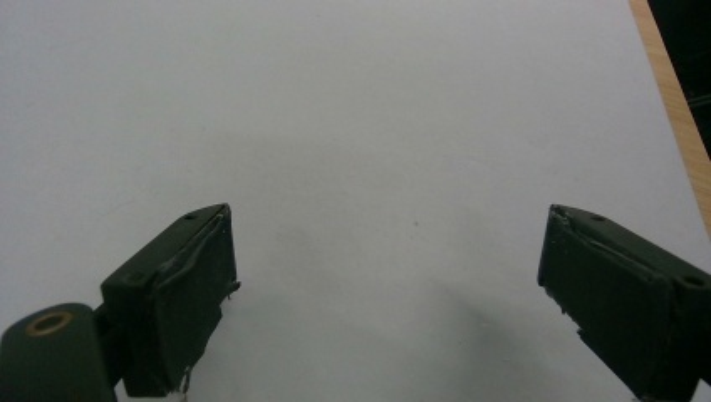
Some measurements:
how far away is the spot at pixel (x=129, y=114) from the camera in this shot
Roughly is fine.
I'd estimate 6 inches.
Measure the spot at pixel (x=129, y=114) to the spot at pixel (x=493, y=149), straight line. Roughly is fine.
Estimated: 6 inches.
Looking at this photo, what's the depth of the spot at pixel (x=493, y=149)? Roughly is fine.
Looks like 6 inches.
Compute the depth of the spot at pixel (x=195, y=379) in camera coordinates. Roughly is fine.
Roughly 4 inches from the viewpoint.
